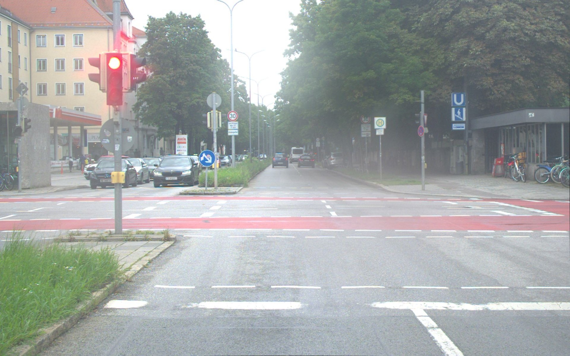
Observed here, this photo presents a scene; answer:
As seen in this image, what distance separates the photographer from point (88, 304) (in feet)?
29.8

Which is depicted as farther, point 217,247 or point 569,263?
point 217,247

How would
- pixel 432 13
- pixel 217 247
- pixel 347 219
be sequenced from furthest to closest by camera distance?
pixel 432 13
pixel 347 219
pixel 217 247

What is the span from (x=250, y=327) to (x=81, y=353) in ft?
5.31

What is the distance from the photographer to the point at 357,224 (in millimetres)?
21287

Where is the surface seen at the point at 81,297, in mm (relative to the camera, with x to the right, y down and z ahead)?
(-1758, 1066, 8876)

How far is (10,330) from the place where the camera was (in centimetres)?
728

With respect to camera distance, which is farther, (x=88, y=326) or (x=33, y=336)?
(x=88, y=326)

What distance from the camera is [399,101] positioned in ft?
183

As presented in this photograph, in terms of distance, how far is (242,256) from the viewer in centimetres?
1466

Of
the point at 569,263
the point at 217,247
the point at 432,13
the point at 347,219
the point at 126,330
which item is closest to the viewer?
the point at 126,330

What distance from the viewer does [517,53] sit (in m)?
53.2

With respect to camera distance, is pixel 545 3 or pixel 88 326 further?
pixel 545 3

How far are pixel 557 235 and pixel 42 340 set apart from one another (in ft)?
41.4

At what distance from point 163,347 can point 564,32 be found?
4915 centimetres

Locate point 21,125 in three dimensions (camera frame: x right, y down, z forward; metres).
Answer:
(-10.81, -2.03, 42.10)

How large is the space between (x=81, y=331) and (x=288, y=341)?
1750mm

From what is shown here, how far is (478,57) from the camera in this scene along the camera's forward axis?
52.7 meters

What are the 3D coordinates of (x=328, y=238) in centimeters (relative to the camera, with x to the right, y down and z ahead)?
(79, 112, 1797)

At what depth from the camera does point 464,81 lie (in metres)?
56.1

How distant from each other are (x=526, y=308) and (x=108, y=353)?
14.1ft

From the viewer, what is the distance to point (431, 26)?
56246 mm

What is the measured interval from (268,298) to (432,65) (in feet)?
145
